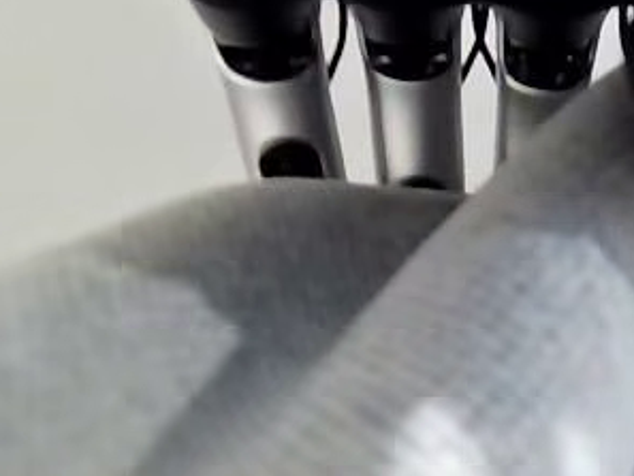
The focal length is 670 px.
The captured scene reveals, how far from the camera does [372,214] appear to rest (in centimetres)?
10.6

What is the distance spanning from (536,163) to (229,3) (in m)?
0.046

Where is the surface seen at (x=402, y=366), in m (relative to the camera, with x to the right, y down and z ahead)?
(0.009, 0.013, 0.069)

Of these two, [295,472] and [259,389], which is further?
[259,389]

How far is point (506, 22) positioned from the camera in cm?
11.4

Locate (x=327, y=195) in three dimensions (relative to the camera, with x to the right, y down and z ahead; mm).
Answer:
(2, -7, 110)

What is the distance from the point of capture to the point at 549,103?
119 mm

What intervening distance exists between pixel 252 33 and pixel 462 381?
2.61 inches

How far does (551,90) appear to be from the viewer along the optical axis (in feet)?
0.384

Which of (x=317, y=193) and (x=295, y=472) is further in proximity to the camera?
(x=317, y=193)

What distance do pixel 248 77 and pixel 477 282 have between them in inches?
2.45

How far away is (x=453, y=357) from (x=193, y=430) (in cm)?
4.7

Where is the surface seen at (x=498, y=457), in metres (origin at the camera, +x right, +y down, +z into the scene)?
(0.017, 0.022, 0.062)

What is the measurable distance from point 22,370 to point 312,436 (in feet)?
0.207

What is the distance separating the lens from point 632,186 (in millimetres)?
78

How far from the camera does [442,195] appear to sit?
4.18 inches

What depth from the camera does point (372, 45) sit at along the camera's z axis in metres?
0.128

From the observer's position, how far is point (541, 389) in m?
0.066

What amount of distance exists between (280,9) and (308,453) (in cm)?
6.7

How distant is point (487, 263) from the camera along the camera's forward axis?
75mm
